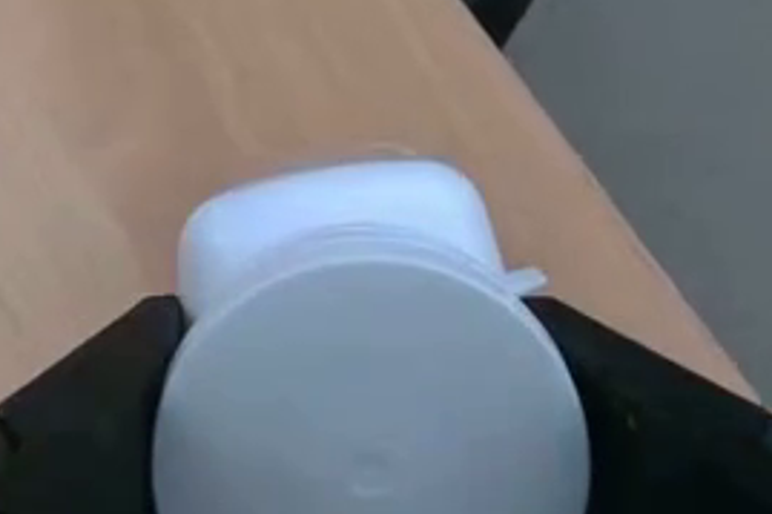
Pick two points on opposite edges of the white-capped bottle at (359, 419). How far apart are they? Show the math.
Real span ≈ 3.8 cm
Edges: (156, 419), (584, 419)
Span in the image = 584 − 156 = 428 px
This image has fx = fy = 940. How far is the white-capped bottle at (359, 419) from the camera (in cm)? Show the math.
Distance from the camera = focal length × real span / span in the image = 940 × 3.8 / 428 = 8.3 cm
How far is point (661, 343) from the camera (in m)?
0.18
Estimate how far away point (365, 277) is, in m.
0.08
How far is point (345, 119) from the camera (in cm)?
19.1
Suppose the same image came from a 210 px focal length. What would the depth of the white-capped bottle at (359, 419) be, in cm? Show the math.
Distance from the camera = focal length × real span / span in the image = 210 × 3.8 / 428 = 1.9 cm
